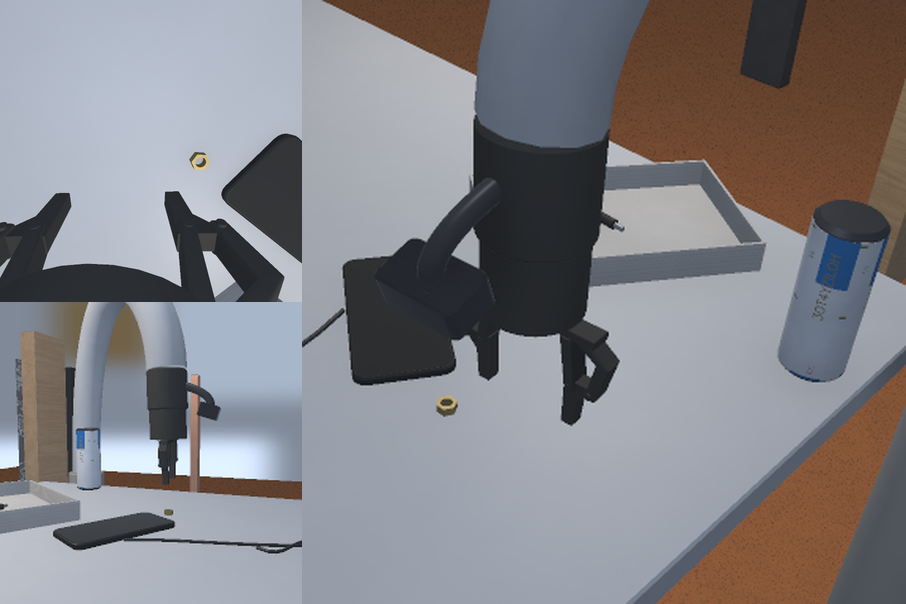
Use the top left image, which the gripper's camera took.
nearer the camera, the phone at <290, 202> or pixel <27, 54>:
pixel <27, 54>
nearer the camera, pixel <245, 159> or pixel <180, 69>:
pixel <180, 69>
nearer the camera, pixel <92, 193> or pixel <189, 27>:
pixel <189, 27>
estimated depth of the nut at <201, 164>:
162 mm
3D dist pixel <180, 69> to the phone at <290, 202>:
144 mm
